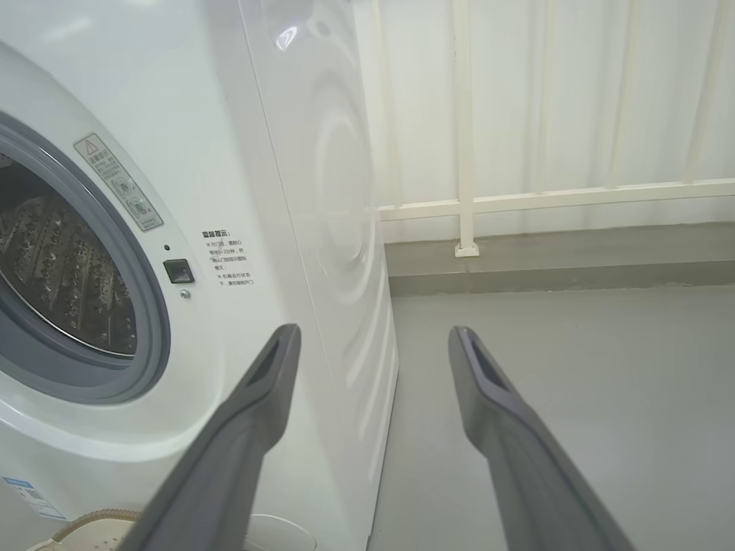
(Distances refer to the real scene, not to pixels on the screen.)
**Question:** How far is the spot at pixel (523, 495) away from the spot at pixel (670, 76)? Use a full sentence.
**Answer:** The direct distance between the spot at pixel (523, 495) and the spot at pixel (670, 76) works out to 1.280 m.

**Question:** Would you say the spot at pixel (566, 109) or the spot at pixel (465, 516) is farther from the camera? Use a full sentence.
**Answer:** Comparing the spot at pixel (465, 516) and the spot at pixel (566, 109), the more distant object is the spot at pixel (566, 109).

**Question:** please estimate depth for the spot at pixel (454, 242)
Use a full sentence.
**Answer:** The distance from the camera to the spot at pixel (454, 242) is 1.309 m.

**Question:** Distance from camera to the spot at pixel (479, 89) minus distance to the spot at pixel (523, 495): what is it? Use a full sentence.
**Answer:** The range offset of the spot at pixel (479, 89) beyond the spot at pixel (523, 495) is 1.026 m.

